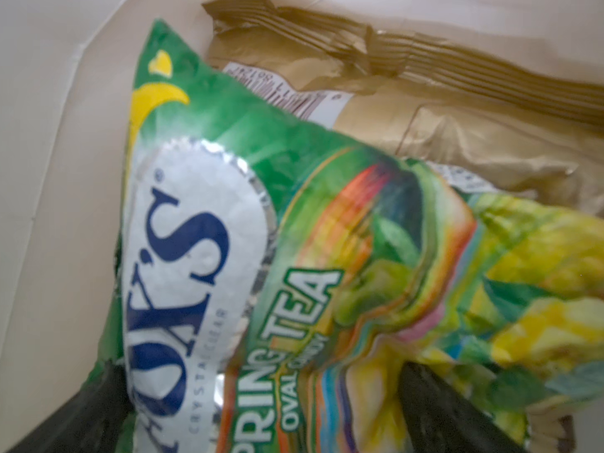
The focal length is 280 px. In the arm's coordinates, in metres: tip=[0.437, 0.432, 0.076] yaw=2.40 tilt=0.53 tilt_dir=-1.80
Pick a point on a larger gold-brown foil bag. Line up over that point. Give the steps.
Larger gold-brown foil bag: at (554, 137)
Going straight down, the gripper lands at: (262, 378)
Offset right in the picture ≈ 0.086 m
Offset up in the picture ≈ 0.072 m
Picture right, in the arm's axes = (cos(yaw), sin(yaw)) = (cos(2.40), sin(2.40)) = (-0.737, 0.675)
Picture up, in the arm's axes = (-sin(yaw), cos(yaw)) = (-0.675, -0.737)
Move = offset right × picture right + offset up × picture up = 0.086 × (-0.737, 0.675) + 0.072 × (-0.675, -0.737) = (-0.112, 0.005) m
New position = tip + move = (0.437, 0.432) + (-0.112, 0.005) = (0.325, 0.437) m
Length of the move = √((-0.112)² + 0.005²) = 0.112 m
Lined up to begin with (within 0.02 m)? 0.112 ≥ 0.02, so no
